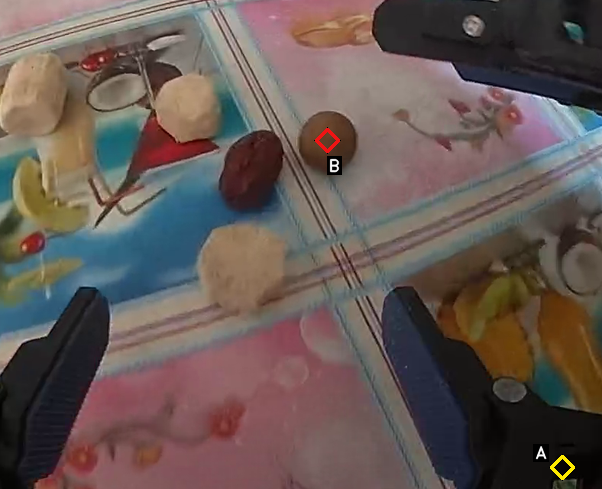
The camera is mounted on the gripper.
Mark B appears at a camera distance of 15.8 centimetres.
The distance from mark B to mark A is 12.4 centimetres.
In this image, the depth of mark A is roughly 6.9 centimetres.
